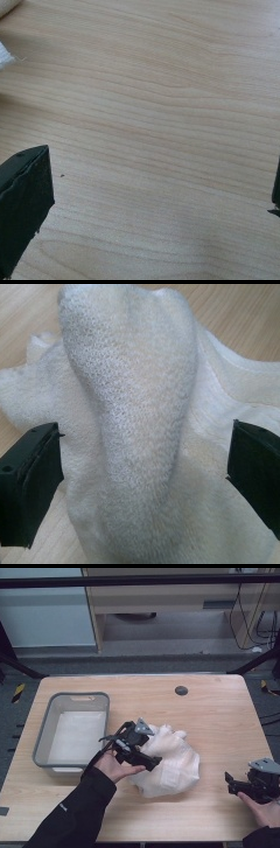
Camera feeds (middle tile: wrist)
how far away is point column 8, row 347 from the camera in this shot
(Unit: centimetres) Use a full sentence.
The camera sees point column 8, row 347 at a depth of 24.5 cm.
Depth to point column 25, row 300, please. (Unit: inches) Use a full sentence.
Measured from the camera, point column 25, row 300 is 10.6 in away.
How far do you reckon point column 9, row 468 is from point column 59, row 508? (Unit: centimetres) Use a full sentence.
Between point column 9, row 468 and point column 59, row 508, the distance is 14.0 cm.
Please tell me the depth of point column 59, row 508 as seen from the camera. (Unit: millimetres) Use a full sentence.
The camera sees point column 59, row 508 at a depth of 193 mm.
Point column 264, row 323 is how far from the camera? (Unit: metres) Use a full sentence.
Relative to the camera, point column 264, row 323 sits at a depth of 0.281 m.
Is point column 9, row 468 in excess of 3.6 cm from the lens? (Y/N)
Y
